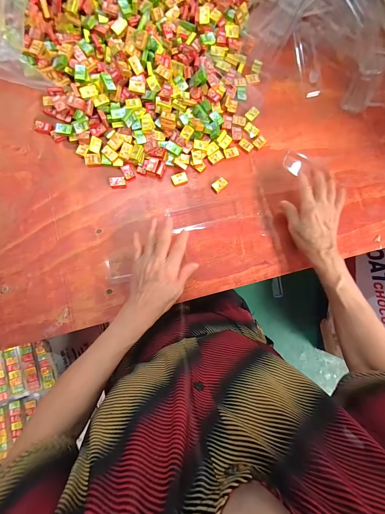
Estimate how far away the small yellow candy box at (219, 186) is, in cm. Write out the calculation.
Endpoints: (213, 190), (225, 179)
Physical size ≈ 2.9 cm
Size in the image = √((225 − 213)² + (190 − 179)²) = 16 px
Focal length ≈ 240 px
Distance = focal length × physical size / size in the image = 240 × 2.9 / 16 = 43.5 cm
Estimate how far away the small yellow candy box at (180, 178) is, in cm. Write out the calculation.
Endpoints: (171, 181), (187, 176)
Physical size ≈ 2.9 cm
Size in the image = √((187 − 171)² + (181 − 176)²) = 17 px
Distance = focal length × physical size / size in the image = 240 × 2.9 / 17 = 40.9 cm
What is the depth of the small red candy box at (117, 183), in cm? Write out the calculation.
Endpoints: (109, 182), (126, 182)
Physical size ≈ 2.9 cm
Size in the image = 126 − 109 = 17 px
Distance = focal length × physical size / size in the image = 240 × 2.9 / 17 = 40.9 cm
